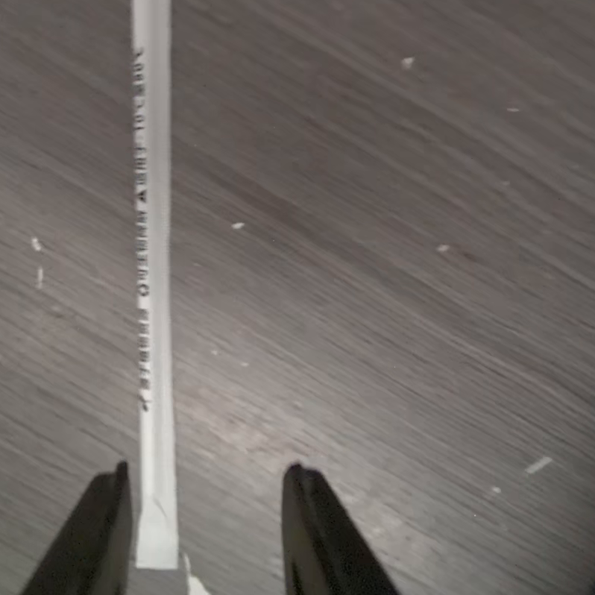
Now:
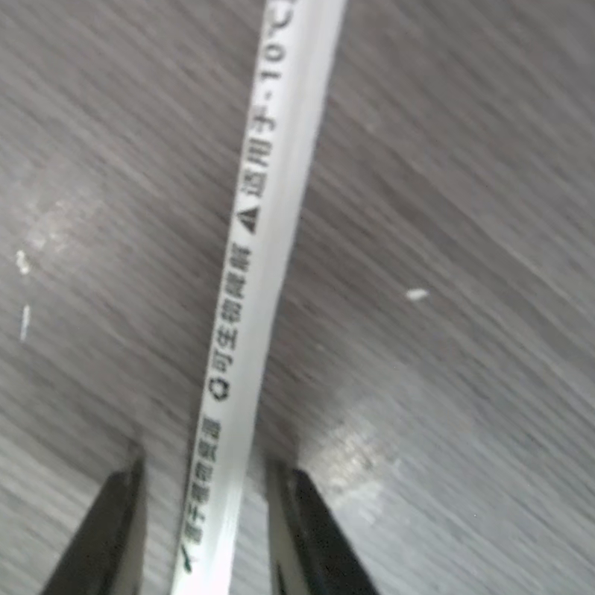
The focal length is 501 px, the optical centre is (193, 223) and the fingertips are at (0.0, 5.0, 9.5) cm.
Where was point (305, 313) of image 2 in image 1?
[184, 246]
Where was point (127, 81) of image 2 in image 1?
[78, 144]
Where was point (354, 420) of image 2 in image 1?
[225, 307]
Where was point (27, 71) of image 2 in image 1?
[31, 147]
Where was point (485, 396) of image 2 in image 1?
[288, 276]
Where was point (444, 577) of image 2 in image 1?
[298, 397]
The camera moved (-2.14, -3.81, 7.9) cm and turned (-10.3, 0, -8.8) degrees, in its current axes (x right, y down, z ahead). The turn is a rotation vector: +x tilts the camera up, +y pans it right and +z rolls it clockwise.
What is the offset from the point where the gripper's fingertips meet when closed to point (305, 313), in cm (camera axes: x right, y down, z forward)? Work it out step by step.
Same point in image 1: (184, 246)
Lens distortion: small
With the camera's turn undone = (184, 246) rotated by (10.3, 0, 8.8) degrees = (187, 154)
Shift in y = 154 - 313 = -159 px
Pixels from centre = 154 - 223 = -69 px
Depth = (focal length * move down - pixels from centre * move ahead) / shift = (501 * (-3.81) - (-69) * 7.9) / (-159) = (-1908.81 - (-545.1)) / (-159) = -1363.71 / (-159) = 8.6 cm
Right of the camera = (x - centre x) * depth / focal length = (305 - 193) * 8.6 / 501 = 1.9 cm
Down from the camera = (y - centre y) * depth / focal length = (313 - 223) * 8.6 / 501 = 1.5 cm
From the fingertips = (right, down, depth) - fingertips = (1.9, 1.5, 8.6) - (0.0, 5.0, 9.5) = (1.9, -3.5, -0.9) cm
Would the fingertips close on that exact spot? no
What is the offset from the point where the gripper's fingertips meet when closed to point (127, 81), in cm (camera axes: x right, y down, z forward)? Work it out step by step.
Same point in image 1: (78, 144)
Lens distortion: small
With the camera's turn undone = (78, 144) rotated by (10.3, 0, 8.8) degrees = (94, 30)
Shift in y = 30 - 81 = -51 px
Pixels from centre = 30 - 223 = -193 px
Depth = (focal length * move down - pixels from centre * move ahead) / shift = (501 * (-3.81) - (-193) * 7.9) / (-51) = (-1908.81 - (-1524.7)) / (-51) = -384.11 / (-51) = 7.5 cm
Right of the camera ≈ -1.0 cm
Down from the camera ≈ -2.0 cm
From the fingertips = (right, down, depth) - fingertips = (-1.0, -2.0, 7.5) - (0.0, 5.0, 9.5) = (-1.0, -7.0, -2.0) cm
Would the fingertips close on that exact spot? no
